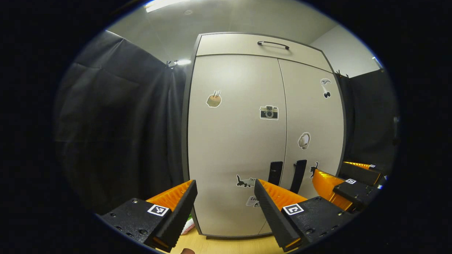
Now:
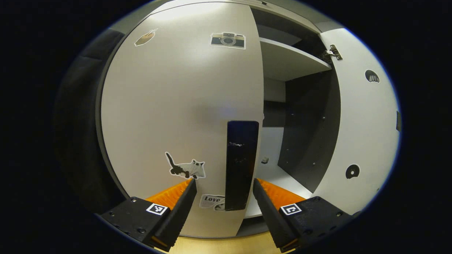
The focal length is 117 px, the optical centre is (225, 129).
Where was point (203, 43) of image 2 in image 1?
[255, 115]
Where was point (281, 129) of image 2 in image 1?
hidden
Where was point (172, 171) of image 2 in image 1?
[238, 184]
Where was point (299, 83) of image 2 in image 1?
hidden
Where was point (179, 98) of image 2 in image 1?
[246, 149]
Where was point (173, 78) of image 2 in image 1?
[243, 138]
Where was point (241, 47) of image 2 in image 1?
[276, 118]
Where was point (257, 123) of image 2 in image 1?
[282, 162]
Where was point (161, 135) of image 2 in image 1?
[235, 166]
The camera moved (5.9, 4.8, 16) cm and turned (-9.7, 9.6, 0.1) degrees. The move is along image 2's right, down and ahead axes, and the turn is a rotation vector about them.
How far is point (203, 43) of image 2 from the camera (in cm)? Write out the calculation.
In image 1: (255, 115)
Lens distortion: too large to triangulate
Estimated depth: about 11.3 cm
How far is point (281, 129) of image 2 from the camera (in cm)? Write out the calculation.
In image 1: hidden, so can't triangulate
Estimated depth: about 47.4 cm
